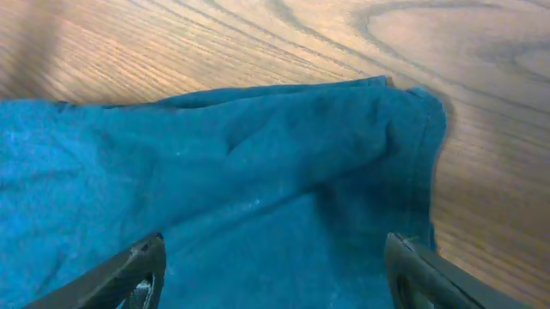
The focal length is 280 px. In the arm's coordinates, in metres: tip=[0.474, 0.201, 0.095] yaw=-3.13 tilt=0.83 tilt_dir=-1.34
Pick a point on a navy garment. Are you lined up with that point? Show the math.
Navy garment: pixel (273, 174)
Going straight down, the gripper lands at: (307, 259)
Offset right in the image ≈ -0.022 m
Offset up in the image ≈ 0.057 m
Image right, in the arm's axes = (cos(yaw), sin(yaw)) = (cos(-3.13), sin(-3.13)) = (-1.000, -0.012)
Image up, in the arm's axes = (-sin(yaw), cos(yaw)) = (0.012, -1.000)
Move = offset right × image right + offset up × image up = -0.022 × (-1.000, -0.012) + 0.057 × (0.012, -1.000) = (0.023, -0.057) m
Target = tip + move = (0.474, 0.201) + (0.023, -0.057) = (0.497, 0.144) m
Length of the move = √(0.023² + (-0.057)²) = 0.061 m
Lined up (within 0.02 m)? 0.061 ≥ 0.02, so no
